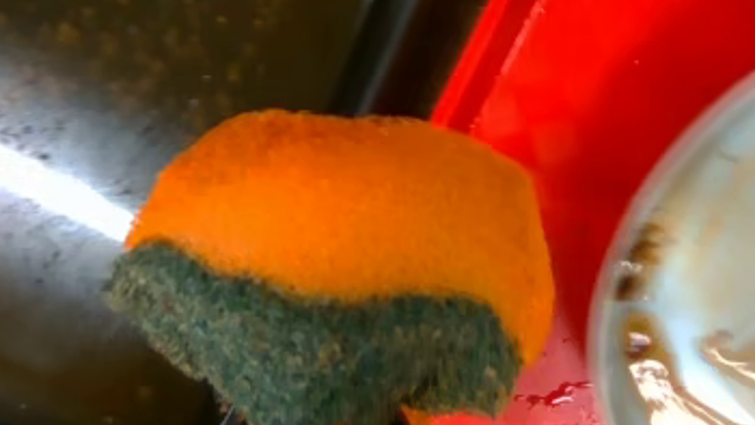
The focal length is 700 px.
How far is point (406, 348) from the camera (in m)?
0.07
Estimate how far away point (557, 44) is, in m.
0.19
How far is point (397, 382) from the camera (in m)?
0.07
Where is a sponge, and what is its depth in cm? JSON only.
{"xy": [331, 272], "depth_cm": 7.2}
